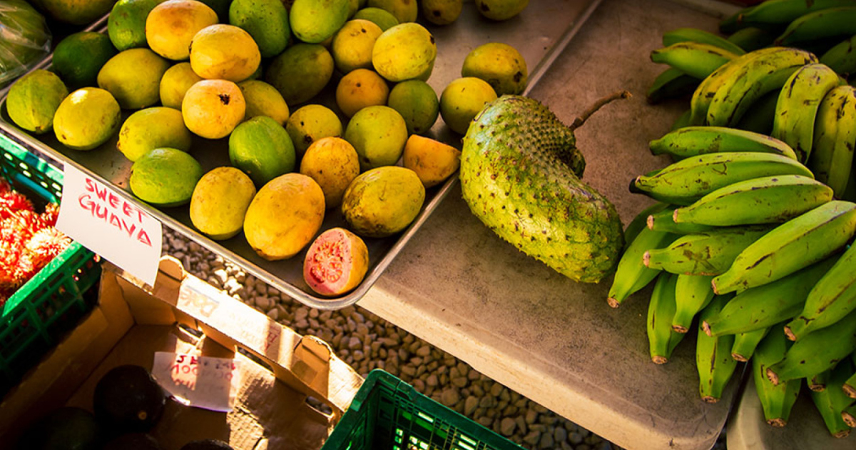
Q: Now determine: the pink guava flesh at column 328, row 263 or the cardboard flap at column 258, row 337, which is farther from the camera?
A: the cardboard flap
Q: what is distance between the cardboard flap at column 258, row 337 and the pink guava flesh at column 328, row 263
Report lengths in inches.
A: 9.1 inches
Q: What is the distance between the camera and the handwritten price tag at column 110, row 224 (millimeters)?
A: 898 millimeters
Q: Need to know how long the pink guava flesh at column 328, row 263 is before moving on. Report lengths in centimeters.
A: 6.4 centimeters
